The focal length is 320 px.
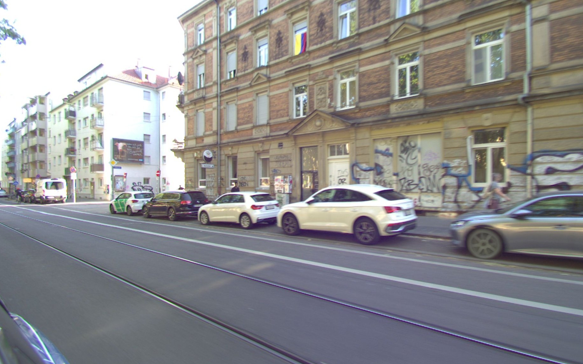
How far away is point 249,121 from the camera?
2138 centimetres

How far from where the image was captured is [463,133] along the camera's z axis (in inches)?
508

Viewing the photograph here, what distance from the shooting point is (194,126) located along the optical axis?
83.2 ft

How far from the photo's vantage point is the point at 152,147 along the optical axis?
41187 mm

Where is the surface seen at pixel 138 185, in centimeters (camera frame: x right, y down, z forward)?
(-1919, 37, 3970)

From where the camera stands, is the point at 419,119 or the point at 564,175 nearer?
the point at 564,175

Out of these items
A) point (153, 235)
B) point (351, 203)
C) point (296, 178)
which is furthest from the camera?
point (296, 178)

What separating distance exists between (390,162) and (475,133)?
3.67m

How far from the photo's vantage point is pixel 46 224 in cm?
1424

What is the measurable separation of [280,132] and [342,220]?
37.0 feet

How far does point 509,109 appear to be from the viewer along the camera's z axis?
11923 millimetres

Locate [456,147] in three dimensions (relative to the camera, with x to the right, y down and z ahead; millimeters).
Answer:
(6805, -1385, 13075)

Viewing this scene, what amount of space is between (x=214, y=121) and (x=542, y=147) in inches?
763

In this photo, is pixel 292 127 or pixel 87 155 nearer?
pixel 292 127

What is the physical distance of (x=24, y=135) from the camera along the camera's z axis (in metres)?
61.2

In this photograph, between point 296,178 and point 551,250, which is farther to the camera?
point 296,178

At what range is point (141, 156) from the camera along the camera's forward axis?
39434 millimetres

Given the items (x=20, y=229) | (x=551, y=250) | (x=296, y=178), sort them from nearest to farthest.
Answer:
(x=551, y=250)
(x=20, y=229)
(x=296, y=178)

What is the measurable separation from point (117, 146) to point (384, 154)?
110 feet

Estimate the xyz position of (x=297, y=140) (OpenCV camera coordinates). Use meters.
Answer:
(0.38, -2.40, 18.58)

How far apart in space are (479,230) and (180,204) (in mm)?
12666

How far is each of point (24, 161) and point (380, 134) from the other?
72.1 meters

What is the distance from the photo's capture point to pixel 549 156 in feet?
36.1
